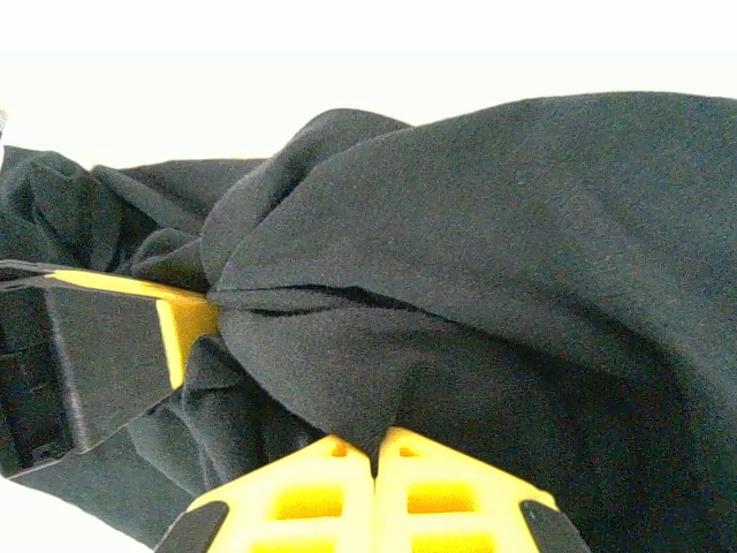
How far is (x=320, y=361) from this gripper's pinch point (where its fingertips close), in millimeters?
22

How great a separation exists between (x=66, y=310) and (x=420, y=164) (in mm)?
117

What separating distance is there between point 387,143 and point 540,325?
0.06 metres

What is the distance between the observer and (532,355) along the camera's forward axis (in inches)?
4.10

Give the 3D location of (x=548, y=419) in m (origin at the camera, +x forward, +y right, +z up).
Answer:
(0.101, 0.040, -0.031)

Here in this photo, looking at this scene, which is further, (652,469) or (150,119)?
(150,119)

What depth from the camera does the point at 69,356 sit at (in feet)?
0.46

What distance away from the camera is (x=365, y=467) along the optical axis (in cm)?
7.4

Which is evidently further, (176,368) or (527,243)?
(176,368)

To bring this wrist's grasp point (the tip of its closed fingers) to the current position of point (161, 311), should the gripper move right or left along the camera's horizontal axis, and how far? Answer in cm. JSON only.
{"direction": "left", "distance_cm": 7.2}

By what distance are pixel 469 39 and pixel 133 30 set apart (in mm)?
282

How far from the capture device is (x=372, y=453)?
79mm

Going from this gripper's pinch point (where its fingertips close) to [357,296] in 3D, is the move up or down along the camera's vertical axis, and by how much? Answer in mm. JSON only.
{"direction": "up", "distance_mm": 32}

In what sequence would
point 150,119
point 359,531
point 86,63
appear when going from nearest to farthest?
point 359,531, point 150,119, point 86,63

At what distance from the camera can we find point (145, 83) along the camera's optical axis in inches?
12.86

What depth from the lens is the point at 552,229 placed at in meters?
0.09

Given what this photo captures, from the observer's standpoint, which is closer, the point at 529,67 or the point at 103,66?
the point at 529,67

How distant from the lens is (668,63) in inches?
6.68

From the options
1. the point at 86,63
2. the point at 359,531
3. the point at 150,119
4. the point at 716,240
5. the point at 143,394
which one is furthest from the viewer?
the point at 86,63

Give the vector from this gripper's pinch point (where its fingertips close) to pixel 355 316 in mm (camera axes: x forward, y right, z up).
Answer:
(6, -4, 28)

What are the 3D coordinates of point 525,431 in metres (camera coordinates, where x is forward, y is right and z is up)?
(0.100, 0.035, -0.033)

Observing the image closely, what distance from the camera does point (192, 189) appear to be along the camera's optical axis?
23.2 centimetres

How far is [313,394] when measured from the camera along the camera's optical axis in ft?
0.31

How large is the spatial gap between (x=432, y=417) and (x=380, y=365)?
1.6cm

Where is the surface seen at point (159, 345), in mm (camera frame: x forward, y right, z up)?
(156, -72, -22)

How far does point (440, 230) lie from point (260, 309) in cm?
4.8

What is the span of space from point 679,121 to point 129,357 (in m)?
0.17
